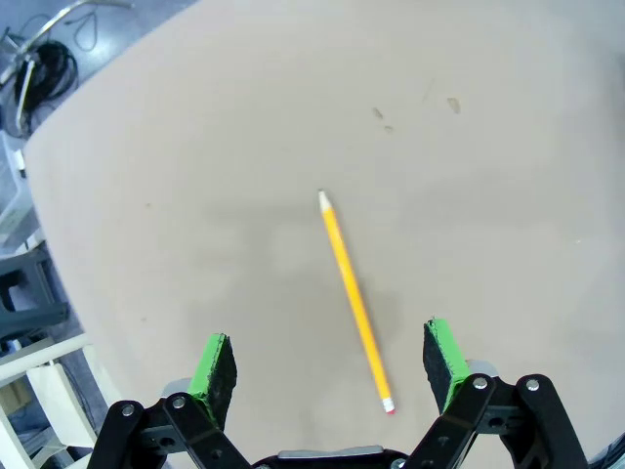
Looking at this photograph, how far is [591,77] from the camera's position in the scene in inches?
8.50

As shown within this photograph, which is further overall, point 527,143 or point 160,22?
point 160,22

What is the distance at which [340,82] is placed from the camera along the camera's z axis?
0.24 m

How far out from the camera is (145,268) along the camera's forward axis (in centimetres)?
26.9

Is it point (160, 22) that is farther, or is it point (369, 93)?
point (160, 22)

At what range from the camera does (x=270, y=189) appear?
0.830ft

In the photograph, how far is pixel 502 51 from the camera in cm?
22.5

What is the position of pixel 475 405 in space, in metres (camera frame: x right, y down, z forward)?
(0.046, 0.047, 0.084)

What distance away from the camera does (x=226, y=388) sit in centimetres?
12.3

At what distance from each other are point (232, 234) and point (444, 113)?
0.18 metres

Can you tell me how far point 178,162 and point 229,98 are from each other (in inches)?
2.52

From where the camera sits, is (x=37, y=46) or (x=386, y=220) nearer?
(x=386, y=220)

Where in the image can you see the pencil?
(354, 302)

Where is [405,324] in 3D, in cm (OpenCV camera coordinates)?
(6.9, 6.3, 25.0)

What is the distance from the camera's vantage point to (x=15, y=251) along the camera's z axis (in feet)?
4.22

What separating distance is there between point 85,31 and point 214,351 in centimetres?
175.3

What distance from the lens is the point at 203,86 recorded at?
0.827 feet

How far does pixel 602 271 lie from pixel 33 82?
197.5 centimetres
